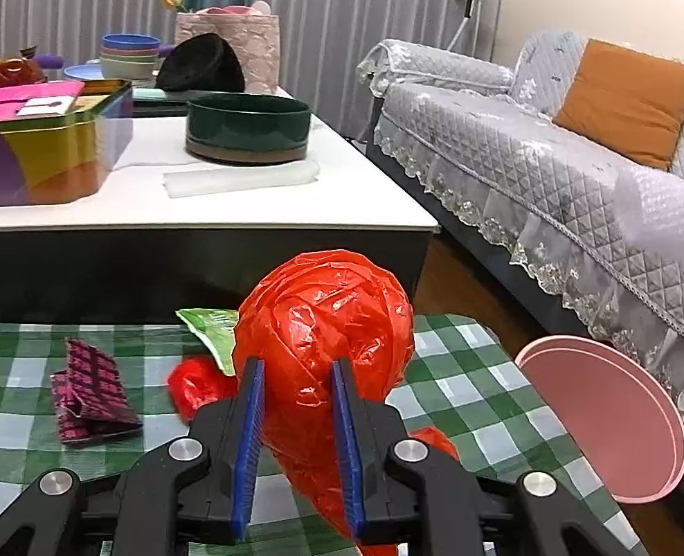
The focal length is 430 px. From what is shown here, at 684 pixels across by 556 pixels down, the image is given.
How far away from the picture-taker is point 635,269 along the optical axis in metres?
0.64

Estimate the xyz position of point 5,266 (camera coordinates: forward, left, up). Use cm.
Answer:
(26.4, 26.7, 0.7)

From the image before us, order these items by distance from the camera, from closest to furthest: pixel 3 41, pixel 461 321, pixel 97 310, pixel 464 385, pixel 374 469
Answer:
pixel 374 469, pixel 97 310, pixel 464 385, pixel 461 321, pixel 3 41

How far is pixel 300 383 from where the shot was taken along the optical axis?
4.65 inches

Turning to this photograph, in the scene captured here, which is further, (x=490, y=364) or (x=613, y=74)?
(x=613, y=74)

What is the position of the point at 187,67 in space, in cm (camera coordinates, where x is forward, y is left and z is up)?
(62.1, 25.3, 35.5)

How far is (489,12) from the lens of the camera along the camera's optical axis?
1998 mm

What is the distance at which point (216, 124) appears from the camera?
39.9 centimetres

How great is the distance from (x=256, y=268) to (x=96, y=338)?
0.15m

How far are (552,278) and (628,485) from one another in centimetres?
51.7

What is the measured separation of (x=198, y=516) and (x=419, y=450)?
0.04 meters

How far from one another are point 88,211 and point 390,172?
1446 millimetres

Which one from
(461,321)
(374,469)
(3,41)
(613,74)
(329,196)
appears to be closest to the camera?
(374,469)

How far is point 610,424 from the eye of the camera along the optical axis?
0.47 m

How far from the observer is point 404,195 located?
41.7 centimetres

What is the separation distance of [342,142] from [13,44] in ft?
6.56

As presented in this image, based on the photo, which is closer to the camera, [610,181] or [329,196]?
[329,196]

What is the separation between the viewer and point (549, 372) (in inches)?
19.41

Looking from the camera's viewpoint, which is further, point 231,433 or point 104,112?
point 104,112

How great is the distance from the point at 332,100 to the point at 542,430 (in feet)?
6.97

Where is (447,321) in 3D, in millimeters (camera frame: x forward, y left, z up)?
(420, -107, -44)

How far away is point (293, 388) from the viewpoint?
4.66 inches

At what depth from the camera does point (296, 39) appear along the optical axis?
6.210ft
